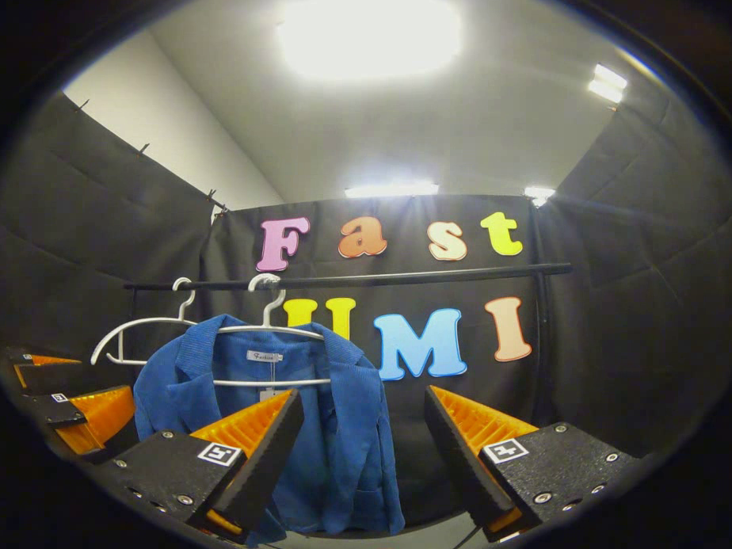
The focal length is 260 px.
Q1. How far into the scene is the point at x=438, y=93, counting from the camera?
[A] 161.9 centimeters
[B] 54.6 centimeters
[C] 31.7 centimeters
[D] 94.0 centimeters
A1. A

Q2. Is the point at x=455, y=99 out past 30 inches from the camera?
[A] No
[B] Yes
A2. B

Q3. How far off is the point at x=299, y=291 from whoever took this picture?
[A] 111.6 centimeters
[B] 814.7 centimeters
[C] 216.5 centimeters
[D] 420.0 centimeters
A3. A

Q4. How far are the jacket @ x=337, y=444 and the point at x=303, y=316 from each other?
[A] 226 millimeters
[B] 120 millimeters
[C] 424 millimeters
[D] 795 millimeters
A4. D

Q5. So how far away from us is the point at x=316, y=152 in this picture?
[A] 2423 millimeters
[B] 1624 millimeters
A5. A

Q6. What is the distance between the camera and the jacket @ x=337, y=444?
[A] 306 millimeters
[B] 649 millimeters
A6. A

